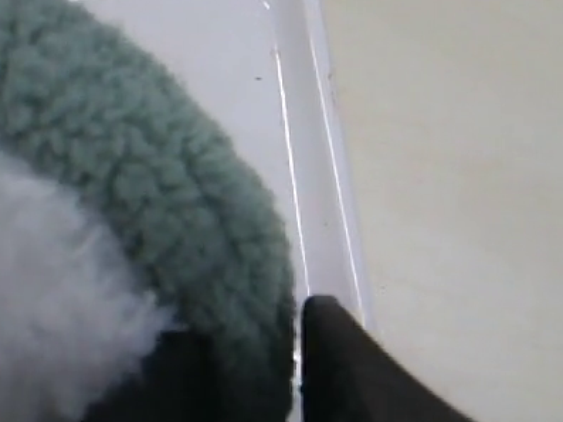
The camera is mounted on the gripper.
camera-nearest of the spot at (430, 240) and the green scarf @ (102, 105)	The green scarf @ (102, 105).
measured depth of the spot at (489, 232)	0.285 metres.
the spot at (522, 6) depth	0.297 metres.
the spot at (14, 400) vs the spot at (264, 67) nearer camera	The spot at (14, 400).
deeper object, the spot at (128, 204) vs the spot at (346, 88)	The spot at (346, 88).
